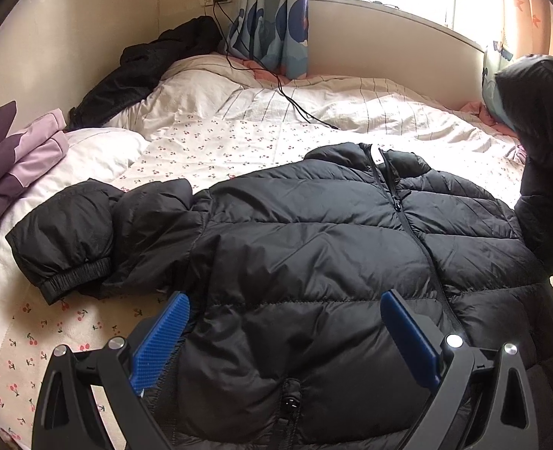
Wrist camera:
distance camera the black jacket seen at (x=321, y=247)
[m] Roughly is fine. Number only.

0.21

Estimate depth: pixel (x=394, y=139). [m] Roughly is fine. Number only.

0.45

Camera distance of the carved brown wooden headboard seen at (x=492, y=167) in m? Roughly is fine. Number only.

carved brown wooden headboard not found

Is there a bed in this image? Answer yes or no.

yes

